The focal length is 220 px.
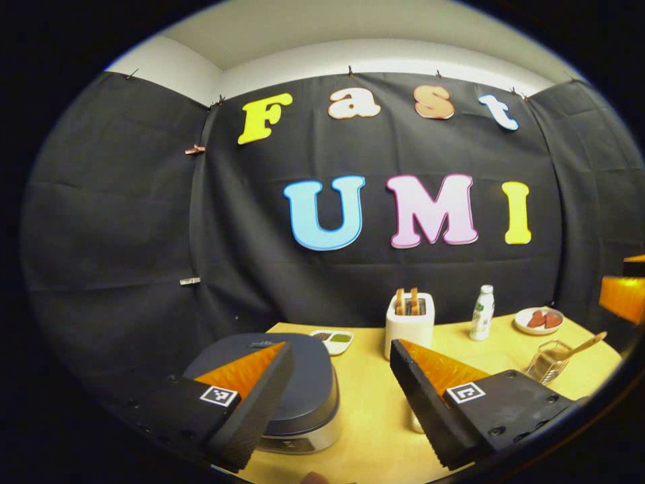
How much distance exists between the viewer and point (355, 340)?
682 millimetres

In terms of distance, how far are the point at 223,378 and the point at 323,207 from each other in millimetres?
795

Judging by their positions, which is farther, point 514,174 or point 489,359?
point 514,174

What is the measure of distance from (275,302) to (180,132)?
3.558 feet

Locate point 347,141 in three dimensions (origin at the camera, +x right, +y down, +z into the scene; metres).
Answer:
(0.097, -0.478, 0.808)

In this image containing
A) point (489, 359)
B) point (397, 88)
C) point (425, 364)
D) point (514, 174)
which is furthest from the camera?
point (397, 88)

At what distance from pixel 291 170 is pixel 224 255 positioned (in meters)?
0.53

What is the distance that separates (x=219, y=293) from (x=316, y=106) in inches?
43.70

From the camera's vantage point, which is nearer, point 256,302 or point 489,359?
point 489,359

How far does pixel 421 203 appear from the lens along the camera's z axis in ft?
2.48

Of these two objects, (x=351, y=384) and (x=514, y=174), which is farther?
(x=514, y=174)

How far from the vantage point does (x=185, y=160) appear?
87.1 centimetres

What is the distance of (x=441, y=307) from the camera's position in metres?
0.73

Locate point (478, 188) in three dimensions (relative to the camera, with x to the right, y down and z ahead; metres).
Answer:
(0.615, -0.248, 0.668)

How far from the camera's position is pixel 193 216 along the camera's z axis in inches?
36.53

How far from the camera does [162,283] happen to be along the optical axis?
73.4cm

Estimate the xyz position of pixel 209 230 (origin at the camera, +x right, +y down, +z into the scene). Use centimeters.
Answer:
(-55.5, -6.6, 95.0)

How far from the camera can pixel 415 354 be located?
107 millimetres

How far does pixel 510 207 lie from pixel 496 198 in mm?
75

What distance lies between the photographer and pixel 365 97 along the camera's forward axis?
773 millimetres

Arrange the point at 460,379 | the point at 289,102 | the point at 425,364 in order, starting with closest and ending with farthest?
1. the point at 460,379
2. the point at 425,364
3. the point at 289,102

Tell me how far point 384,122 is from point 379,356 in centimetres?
100.8

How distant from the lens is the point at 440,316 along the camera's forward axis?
725mm
